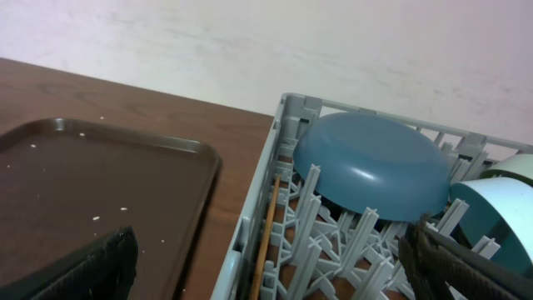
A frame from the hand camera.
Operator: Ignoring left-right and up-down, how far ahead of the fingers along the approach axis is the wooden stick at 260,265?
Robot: 4.6 in.
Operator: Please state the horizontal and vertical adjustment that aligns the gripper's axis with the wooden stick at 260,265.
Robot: Left: 0.2 in and down: 5.4 in.
